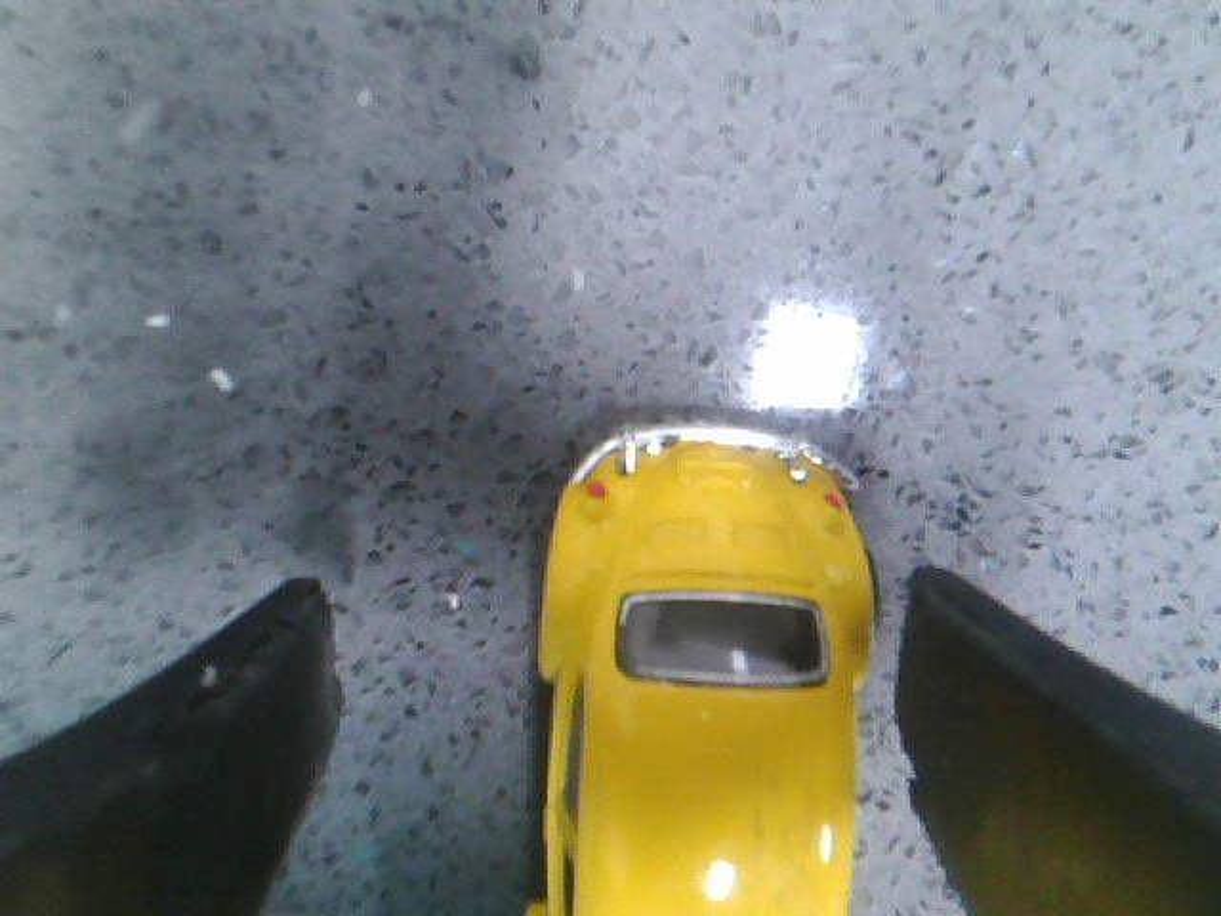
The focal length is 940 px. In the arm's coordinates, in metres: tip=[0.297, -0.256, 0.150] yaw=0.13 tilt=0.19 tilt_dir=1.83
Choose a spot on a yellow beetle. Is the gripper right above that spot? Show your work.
Yellow beetle: at (706, 638)
Going straight down, the gripper lands at: (608, 687)
Offset right in the picture ≈ 0.011 m
Offset up in the picture ≈ 0.010 m
Picture right, in the arm's axes = (cos(yaw), sin(yaw)) = (cos(0.13), sin(0.13)) = (0.992, 0.130)
Picture up, in the arm's axes = (-sin(yaw), cos(yaw)) = (-0.130, 0.992)
Move = offset right × picture right + offset up × picture up = 0.011 × (0.992, 0.130) + 0.010 × (-0.130, 0.992) = (0.010, 0.011) m
New position = tip + move = (0.297, -0.256) + (0.010, 0.011) = (0.307, -0.245) m
Length of the move = √(0.010² + 0.011²) = 0.015 m
Lined up (within 0.02 m)? 0.015 < 0.02, so yes
